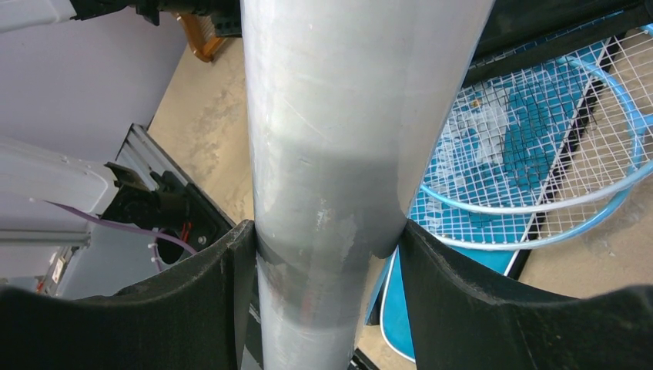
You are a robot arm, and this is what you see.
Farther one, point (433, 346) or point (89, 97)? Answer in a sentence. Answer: Of the pair point (433, 346) and point (89, 97), the one farther out is point (89, 97).
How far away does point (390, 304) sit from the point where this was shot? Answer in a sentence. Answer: In camera coordinates, point (390, 304) has a depth of 37.0 centimeters.
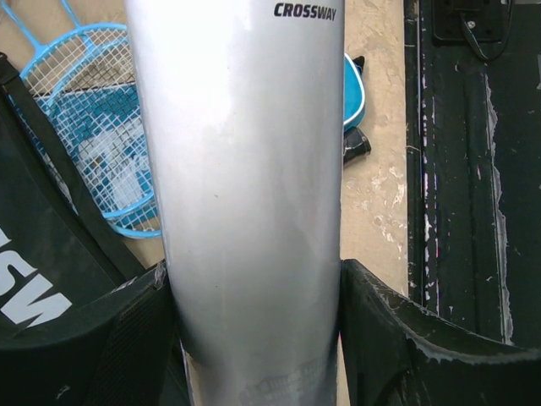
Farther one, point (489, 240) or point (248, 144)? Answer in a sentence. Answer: Of the pair point (489, 240) and point (248, 144), the one farther out is point (489, 240).
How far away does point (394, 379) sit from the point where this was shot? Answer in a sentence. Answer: In camera coordinates, point (394, 379) has a depth of 8.2 centimeters.
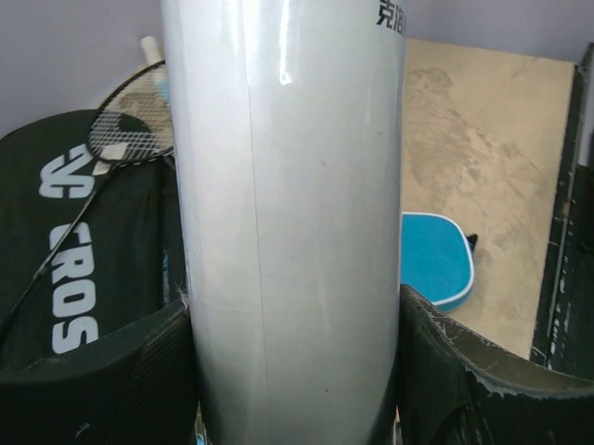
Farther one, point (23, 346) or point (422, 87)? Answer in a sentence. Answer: Of the pair point (23, 346) and point (422, 87), the one farther out is point (422, 87).
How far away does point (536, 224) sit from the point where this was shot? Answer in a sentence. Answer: In camera coordinates, point (536, 224) has a depth of 42.4 centimeters.
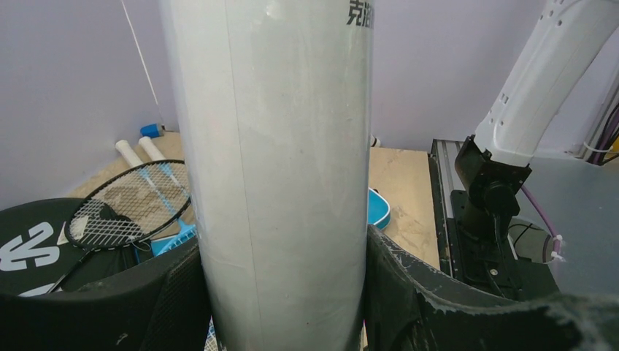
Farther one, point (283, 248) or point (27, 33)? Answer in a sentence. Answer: Of the pair point (283, 248) and point (27, 33), the one farther out is point (27, 33).
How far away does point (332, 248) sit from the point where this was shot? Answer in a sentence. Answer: In camera coordinates, point (332, 248) has a depth of 8.8 centimeters.
